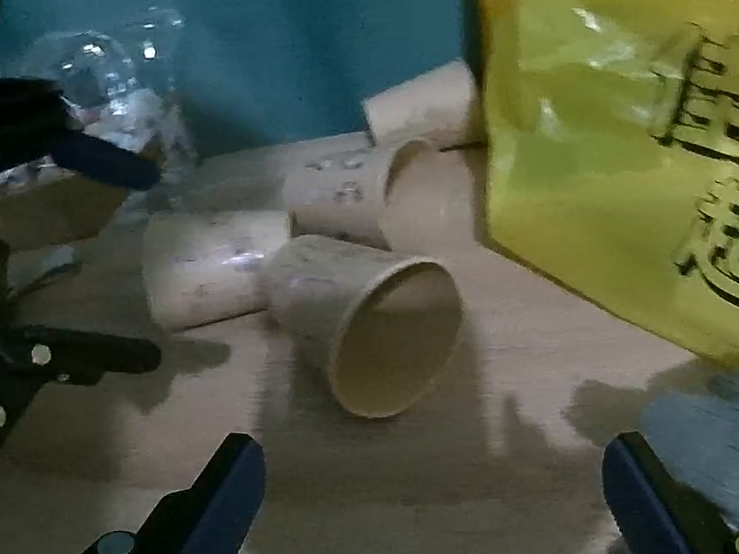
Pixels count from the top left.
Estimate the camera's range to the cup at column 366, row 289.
Around 20.2 cm

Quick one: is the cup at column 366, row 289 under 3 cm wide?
No

